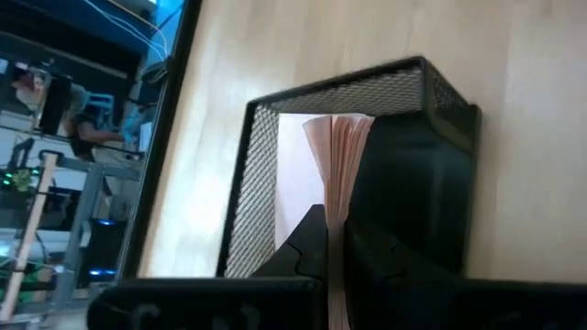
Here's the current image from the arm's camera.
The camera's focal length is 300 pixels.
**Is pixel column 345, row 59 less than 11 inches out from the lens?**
yes

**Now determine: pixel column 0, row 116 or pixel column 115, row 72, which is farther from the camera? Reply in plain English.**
Comparing pixel column 0, row 116 with pixel column 115, row 72, the object at greater depth is pixel column 115, row 72.

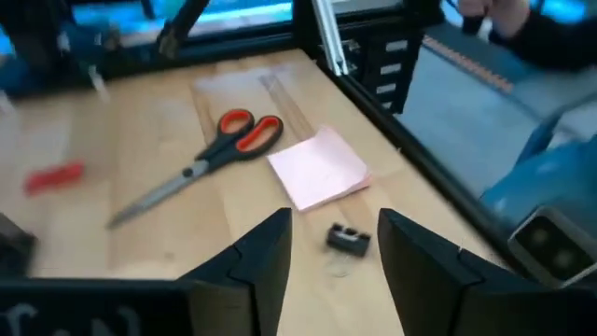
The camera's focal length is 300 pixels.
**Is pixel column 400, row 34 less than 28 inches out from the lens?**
yes

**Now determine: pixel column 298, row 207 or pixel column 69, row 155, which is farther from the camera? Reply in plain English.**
Comparing pixel column 298, row 207 with pixel column 69, row 155, the object at greater depth is pixel column 69, row 155.

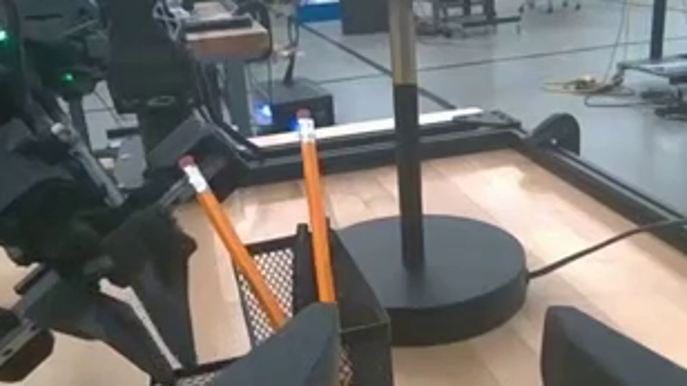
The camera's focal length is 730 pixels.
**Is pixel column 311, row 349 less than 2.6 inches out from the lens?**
no

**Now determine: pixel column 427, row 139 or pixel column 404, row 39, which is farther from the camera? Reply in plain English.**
Comparing pixel column 427, row 139 with pixel column 404, row 39, the object at greater depth is pixel column 427, row 139.

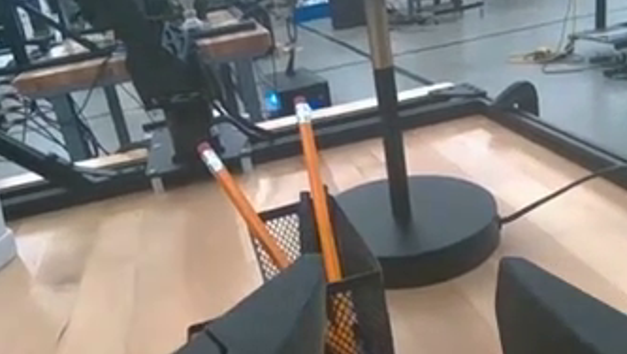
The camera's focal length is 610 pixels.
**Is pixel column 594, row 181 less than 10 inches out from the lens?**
no

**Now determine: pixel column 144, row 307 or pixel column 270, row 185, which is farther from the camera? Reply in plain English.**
Comparing pixel column 144, row 307 with pixel column 270, row 185, the object at greater depth is pixel column 270, row 185.

